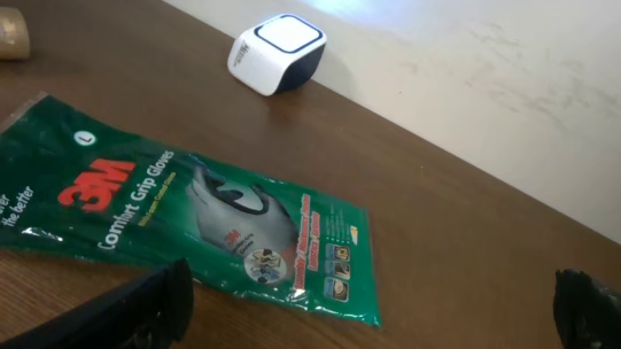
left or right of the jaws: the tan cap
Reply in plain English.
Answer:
Left, that's it.
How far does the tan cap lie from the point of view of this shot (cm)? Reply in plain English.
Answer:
35.1 cm from the camera.
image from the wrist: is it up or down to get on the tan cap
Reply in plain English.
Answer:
Looks like up.
